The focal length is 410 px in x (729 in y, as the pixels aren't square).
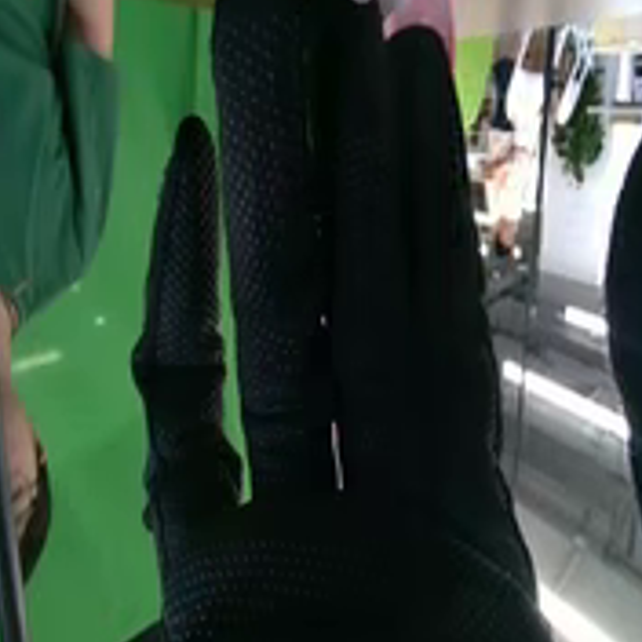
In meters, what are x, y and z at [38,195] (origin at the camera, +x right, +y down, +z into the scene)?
(-0.431, -0.109, 0.637)

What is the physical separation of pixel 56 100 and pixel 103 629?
998mm

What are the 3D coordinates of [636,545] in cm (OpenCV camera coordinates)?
(213.8, 85.5, 271.2)

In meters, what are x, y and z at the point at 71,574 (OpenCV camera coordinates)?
(-0.715, 0.408, 1.209)

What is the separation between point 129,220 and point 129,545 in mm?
572

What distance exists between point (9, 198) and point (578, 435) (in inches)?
137.68

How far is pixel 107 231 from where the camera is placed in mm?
1124

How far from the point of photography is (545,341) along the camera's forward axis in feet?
11.185

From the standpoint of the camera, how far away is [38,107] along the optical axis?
614mm

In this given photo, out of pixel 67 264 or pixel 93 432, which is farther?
pixel 93 432

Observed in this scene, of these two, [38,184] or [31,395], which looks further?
[31,395]

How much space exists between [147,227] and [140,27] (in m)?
0.303

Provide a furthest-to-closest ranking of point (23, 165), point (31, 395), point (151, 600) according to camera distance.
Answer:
point (151, 600)
point (31, 395)
point (23, 165)

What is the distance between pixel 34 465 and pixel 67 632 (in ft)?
2.262

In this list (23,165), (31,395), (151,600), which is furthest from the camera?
(151,600)

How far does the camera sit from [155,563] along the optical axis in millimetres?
1364

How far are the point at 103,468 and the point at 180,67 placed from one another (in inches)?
27.08

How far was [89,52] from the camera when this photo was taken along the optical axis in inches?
26.59

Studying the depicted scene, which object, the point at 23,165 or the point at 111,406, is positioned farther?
the point at 111,406

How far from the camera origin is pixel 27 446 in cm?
68.7

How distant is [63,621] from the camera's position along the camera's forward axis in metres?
1.210

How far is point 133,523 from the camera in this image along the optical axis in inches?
51.15

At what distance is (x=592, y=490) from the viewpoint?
292.0cm
